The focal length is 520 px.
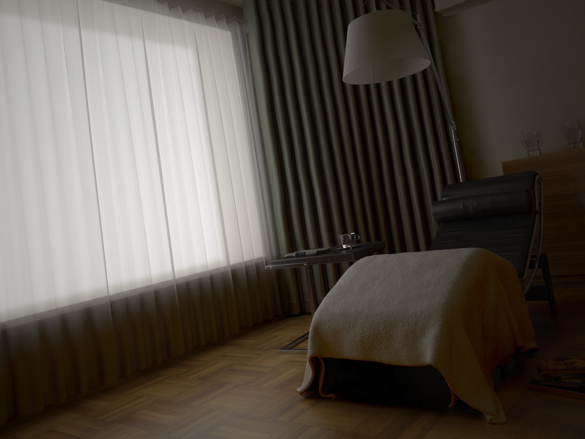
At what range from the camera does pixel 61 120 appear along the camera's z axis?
2.76m

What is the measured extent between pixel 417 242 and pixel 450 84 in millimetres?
1345

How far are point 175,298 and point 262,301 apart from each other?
2.68 ft

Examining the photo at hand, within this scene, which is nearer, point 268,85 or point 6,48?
point 6,48

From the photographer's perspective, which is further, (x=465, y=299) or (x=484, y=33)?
(x=484, y=33)

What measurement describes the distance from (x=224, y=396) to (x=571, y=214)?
250 cm

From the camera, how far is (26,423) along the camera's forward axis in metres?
2.50

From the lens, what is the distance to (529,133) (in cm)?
363

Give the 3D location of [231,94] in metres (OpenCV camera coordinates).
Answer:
(-0.45, -0.93, 3.80)

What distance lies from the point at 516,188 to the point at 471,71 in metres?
1.49

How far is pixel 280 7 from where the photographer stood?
391cm

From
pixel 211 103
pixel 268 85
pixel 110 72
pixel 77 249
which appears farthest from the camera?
pixel 268 85

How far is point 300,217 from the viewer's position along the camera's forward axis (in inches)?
156

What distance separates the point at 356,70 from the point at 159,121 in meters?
1.30

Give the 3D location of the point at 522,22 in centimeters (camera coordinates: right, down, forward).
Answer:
(175, -150, 387)

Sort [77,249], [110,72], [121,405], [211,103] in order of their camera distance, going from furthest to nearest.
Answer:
[211,103] > [110,72] > [77,249] > [121,405]

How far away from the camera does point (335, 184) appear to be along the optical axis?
397 centimetres

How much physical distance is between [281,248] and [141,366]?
1385mm

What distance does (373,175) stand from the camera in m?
4.05

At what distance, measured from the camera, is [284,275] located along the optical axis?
400 cm

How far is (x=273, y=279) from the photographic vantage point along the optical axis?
154 inches

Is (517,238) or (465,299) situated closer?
(465,299)

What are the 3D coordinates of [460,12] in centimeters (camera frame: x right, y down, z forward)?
(137, -168, 413)
